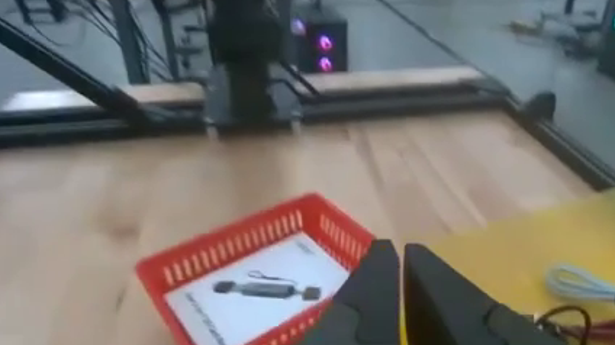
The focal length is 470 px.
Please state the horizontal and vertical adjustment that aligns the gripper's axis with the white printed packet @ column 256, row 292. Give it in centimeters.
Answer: 9.3 to the left; 13.0 down
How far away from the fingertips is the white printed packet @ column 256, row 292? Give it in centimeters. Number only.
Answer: 25.4
